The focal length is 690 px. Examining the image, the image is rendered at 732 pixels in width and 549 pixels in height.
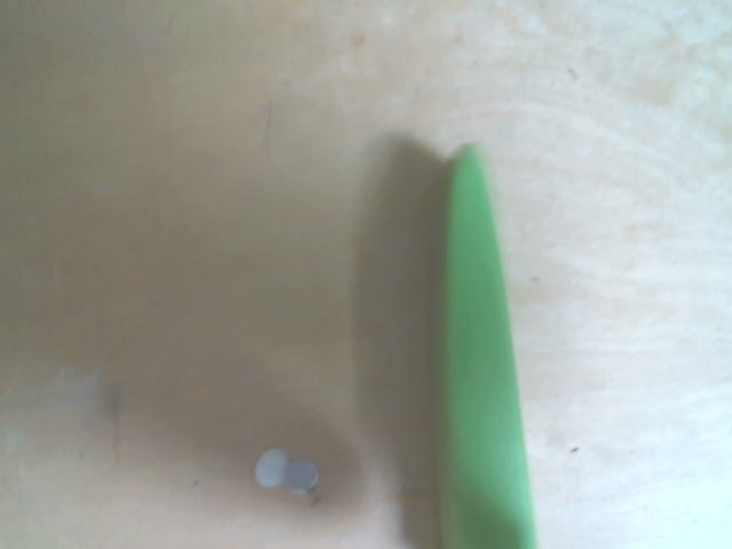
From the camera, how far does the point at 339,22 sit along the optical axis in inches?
5.23

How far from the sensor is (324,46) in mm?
132

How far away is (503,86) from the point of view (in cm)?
14.1
